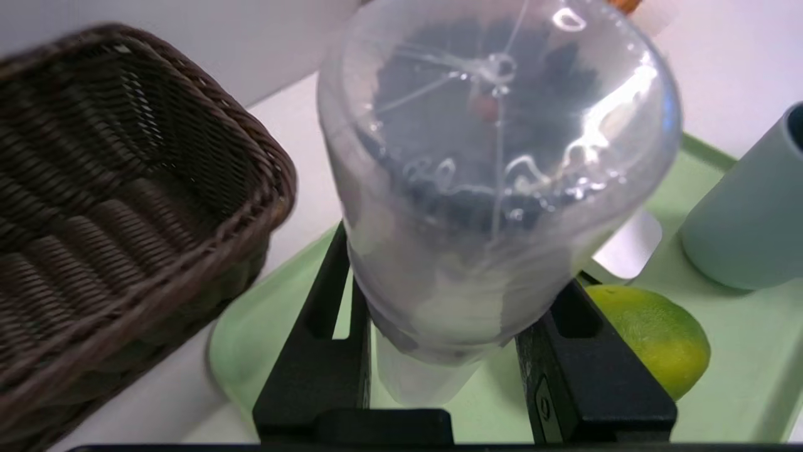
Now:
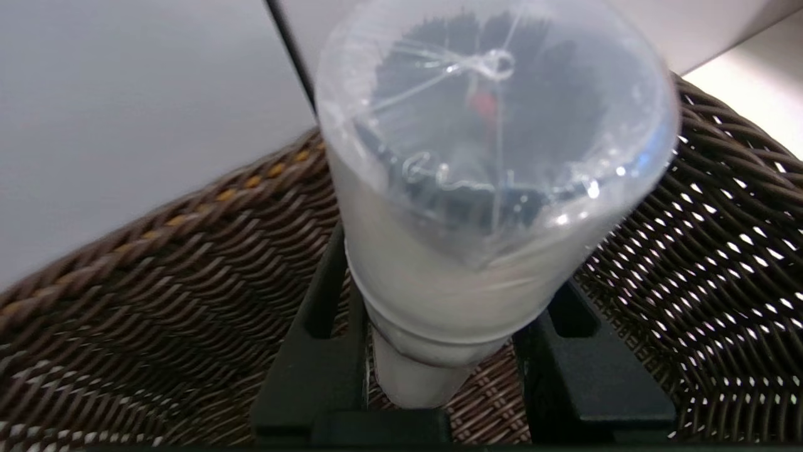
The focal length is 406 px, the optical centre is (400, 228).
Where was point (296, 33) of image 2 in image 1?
out of view
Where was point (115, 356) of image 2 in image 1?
out of view
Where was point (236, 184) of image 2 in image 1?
out of view
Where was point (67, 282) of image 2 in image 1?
out of view
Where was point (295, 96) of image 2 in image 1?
out of view
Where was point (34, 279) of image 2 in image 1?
out of view
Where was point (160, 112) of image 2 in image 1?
out of view
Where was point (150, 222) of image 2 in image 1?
out of view
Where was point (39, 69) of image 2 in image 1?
out of view
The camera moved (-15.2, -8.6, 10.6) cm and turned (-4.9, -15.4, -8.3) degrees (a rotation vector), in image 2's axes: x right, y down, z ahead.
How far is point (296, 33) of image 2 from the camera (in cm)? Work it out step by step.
Match in image 1: out of view, so can't triangulate
Depth by eye ~ 13.2 cm
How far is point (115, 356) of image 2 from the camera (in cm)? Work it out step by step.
Match in image 1: out of view, so can't triangulate
Depth by eye ~ 16.9 cm
